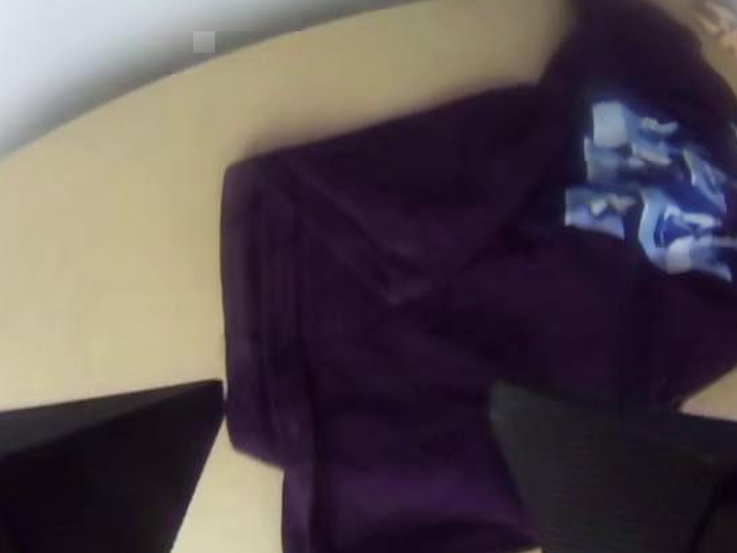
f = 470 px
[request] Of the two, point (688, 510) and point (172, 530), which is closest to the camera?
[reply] Point (688, 510)
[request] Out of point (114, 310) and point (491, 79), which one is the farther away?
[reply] Point (491, 79)
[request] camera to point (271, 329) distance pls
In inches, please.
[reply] 11.7 inches
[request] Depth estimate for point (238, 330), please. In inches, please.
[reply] 11.7 inches
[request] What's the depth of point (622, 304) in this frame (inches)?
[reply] 11.9 inches
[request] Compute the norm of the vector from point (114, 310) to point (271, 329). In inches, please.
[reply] 4.8 inches
